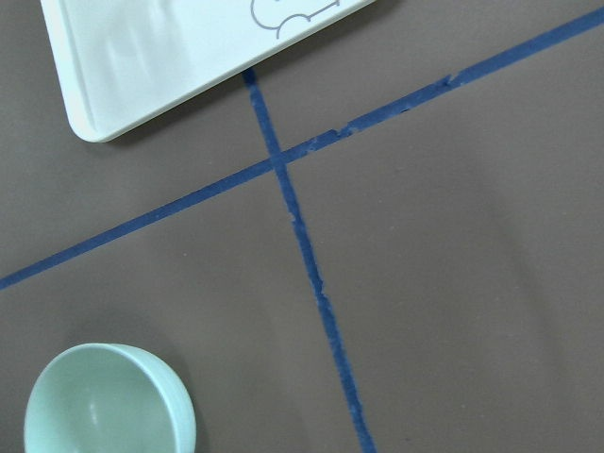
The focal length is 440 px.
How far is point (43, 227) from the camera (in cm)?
40.5
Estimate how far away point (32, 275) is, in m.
0.41
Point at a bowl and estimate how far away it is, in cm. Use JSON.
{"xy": [106, 396], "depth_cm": 35.1}
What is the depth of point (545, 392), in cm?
26.7
